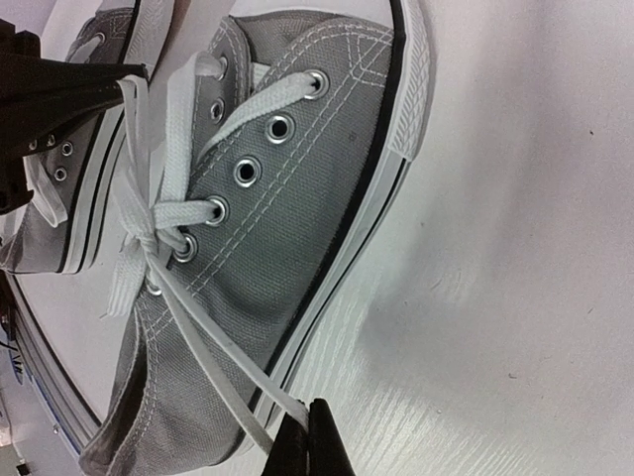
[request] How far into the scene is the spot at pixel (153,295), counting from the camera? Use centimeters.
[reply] 10.1cm
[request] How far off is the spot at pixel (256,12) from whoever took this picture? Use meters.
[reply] 0.102m
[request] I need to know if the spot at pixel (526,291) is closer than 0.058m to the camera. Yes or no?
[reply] no
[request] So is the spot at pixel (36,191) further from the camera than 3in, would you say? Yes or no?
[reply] yes
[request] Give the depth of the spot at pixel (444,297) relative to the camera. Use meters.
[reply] 0.115m
